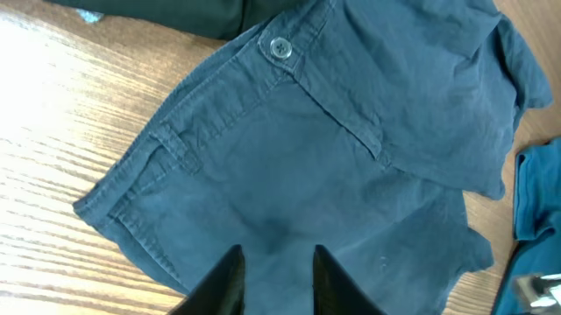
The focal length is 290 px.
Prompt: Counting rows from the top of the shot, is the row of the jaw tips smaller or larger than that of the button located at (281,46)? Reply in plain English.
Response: The row number is larger for the jaw tips.

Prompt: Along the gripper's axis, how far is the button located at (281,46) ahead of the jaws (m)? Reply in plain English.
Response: Ignoring sideways offset, the button located at (281,46) is ahead of the fingertips along the approach axis by 0.174 meters.

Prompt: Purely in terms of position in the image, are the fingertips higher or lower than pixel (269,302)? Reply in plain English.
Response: The fingertips are higher in the image.

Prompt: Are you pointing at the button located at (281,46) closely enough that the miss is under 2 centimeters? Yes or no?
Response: No

